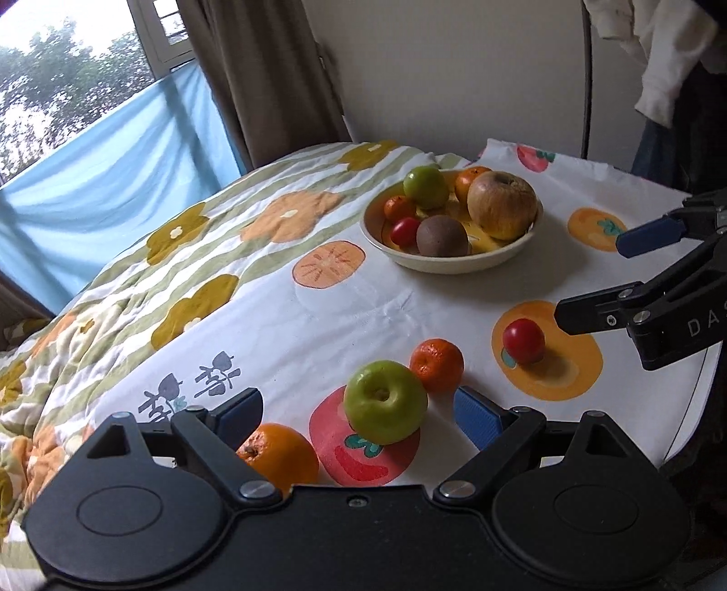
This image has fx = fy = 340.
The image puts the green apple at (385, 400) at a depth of 20 cm.
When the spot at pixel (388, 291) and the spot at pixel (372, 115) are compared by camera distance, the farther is the spot at pixel (372, 115).
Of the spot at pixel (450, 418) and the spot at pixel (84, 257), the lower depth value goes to the spot at pixel (450, 418).
